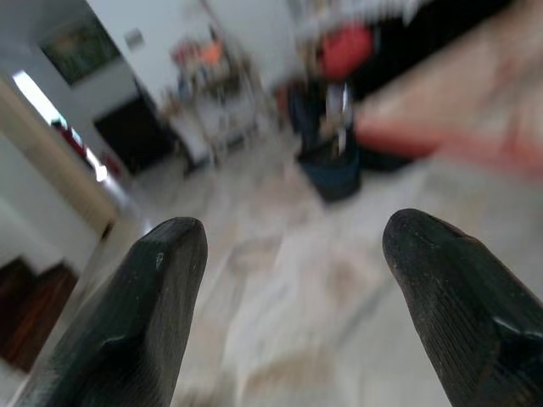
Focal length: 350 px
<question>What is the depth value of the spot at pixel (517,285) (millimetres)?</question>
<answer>64mm</answer>
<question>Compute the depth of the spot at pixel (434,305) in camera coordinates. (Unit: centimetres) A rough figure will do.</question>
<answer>7cm</answer>
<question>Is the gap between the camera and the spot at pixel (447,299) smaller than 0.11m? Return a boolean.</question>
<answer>True</answer>
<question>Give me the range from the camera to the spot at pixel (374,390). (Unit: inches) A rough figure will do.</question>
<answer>35in</answer>
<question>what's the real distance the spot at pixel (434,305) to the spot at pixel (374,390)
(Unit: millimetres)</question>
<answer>964mm</answer>
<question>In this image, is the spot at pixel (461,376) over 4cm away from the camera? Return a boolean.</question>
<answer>True</answer>
